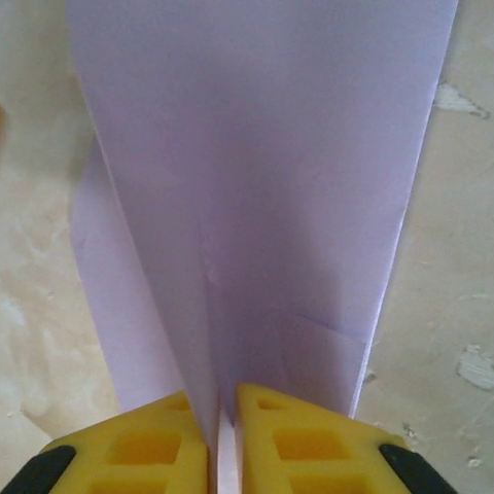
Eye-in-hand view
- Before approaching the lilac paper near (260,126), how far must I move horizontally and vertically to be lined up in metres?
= 0.007 right, 0.056 up
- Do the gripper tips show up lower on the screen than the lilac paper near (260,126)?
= yes
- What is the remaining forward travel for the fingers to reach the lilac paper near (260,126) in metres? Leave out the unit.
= 0.038
